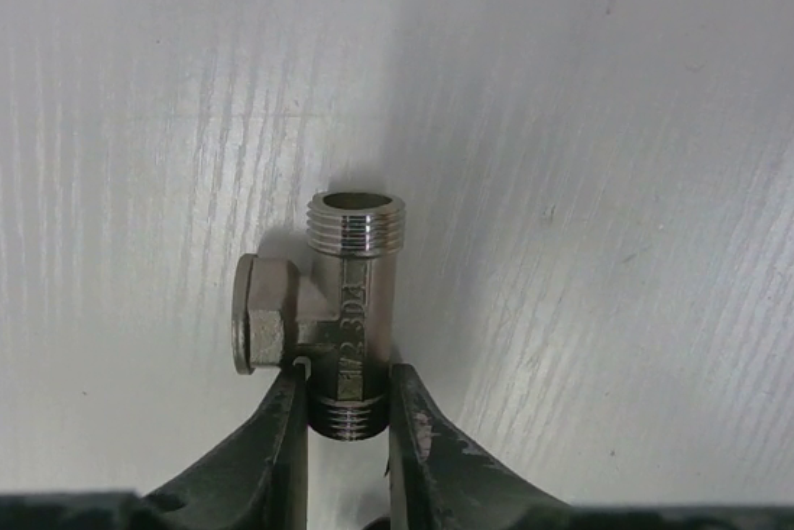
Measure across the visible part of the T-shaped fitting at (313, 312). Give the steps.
Physical size ~ 3.3 cm
Edges: (233, 305), (391, 319)
Size in pixels = sqrt((391 - 233)**2 + (319 - 305)**2) = 159 px
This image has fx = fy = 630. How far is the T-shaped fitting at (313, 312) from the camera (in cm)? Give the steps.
Distance = focal length * physical size / size in pixels = 630 * 3.3 / 159 = 13.1 cm
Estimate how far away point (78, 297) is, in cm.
14.9
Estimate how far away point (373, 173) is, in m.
0.132
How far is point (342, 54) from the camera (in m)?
0.124
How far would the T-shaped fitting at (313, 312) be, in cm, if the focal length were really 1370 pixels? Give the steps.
Distance = focal length * physical size / size in pixels = 1370 * 3.3 / 159 = 28.4 cm
